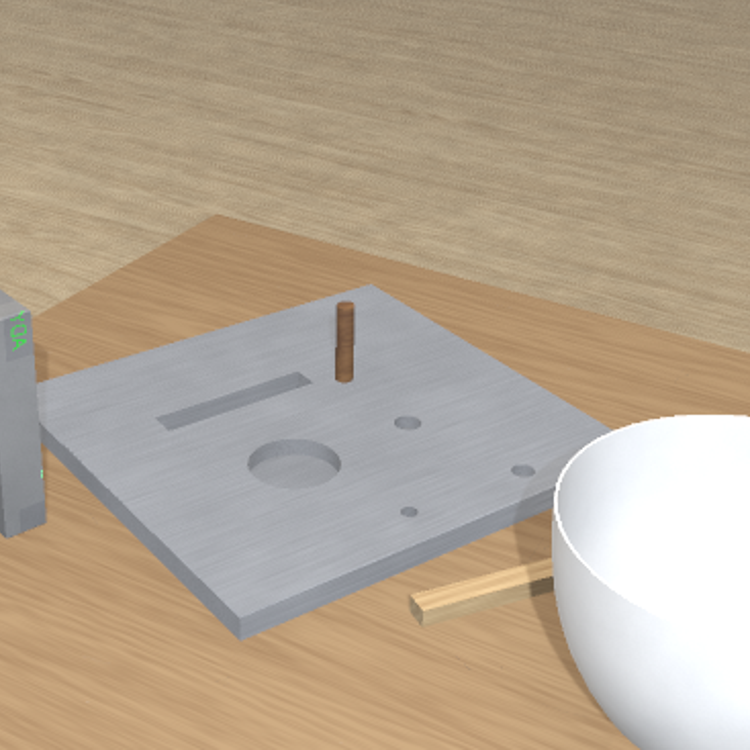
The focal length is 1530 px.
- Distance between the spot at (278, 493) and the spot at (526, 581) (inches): 4.6
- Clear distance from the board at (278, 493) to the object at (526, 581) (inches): 0.9
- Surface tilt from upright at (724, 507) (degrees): 14
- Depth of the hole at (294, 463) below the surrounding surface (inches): 0.3
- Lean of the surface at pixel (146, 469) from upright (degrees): 90
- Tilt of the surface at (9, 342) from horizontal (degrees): 90
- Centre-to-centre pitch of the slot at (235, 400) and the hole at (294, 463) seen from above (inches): 2.5
